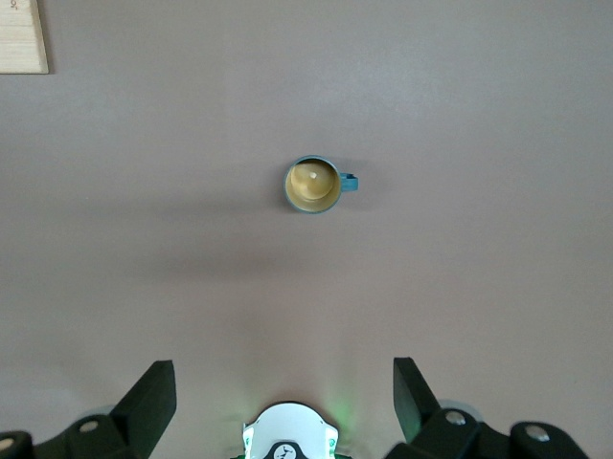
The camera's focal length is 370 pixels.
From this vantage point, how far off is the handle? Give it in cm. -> 57.7
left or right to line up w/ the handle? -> right
